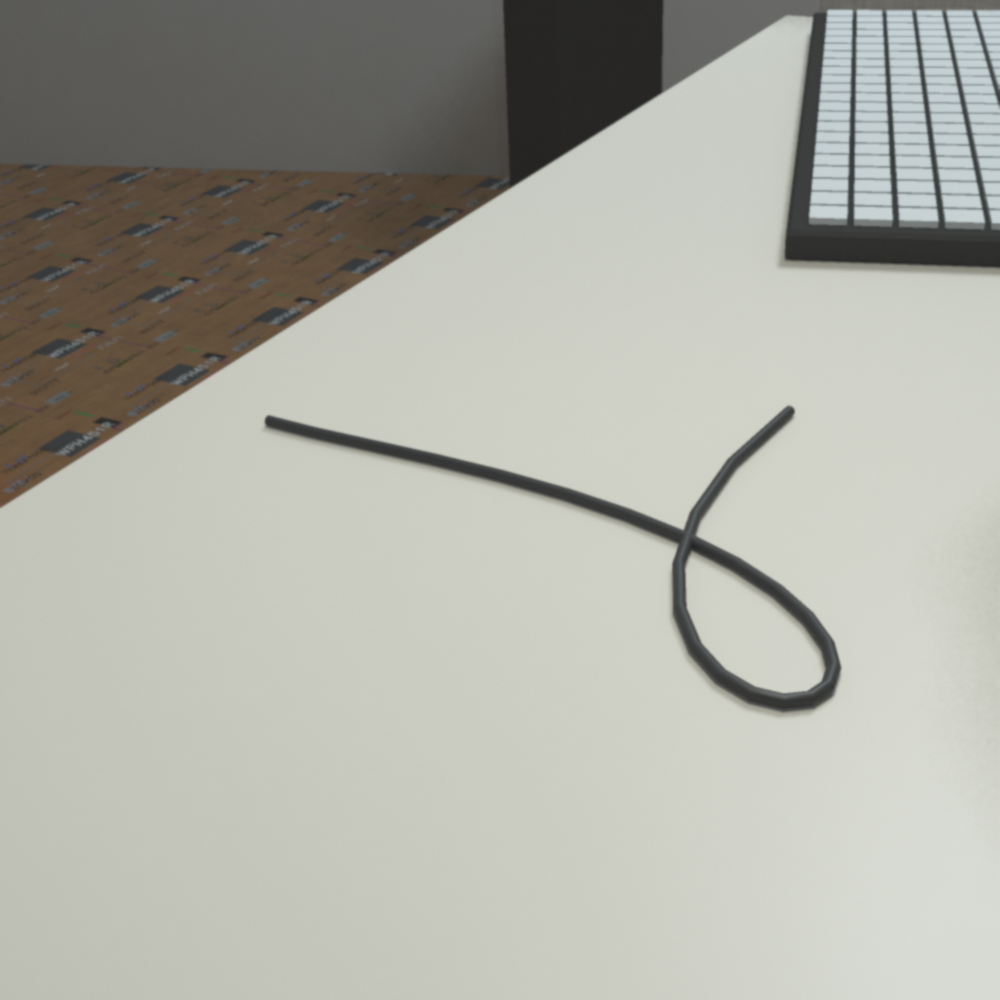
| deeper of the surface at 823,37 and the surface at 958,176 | the surface at 823,37 |
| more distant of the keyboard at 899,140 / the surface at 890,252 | the keyboard at 899,140 |
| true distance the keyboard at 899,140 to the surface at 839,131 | 3.3 centimetres |
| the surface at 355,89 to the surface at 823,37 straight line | 303.2 centimetres |
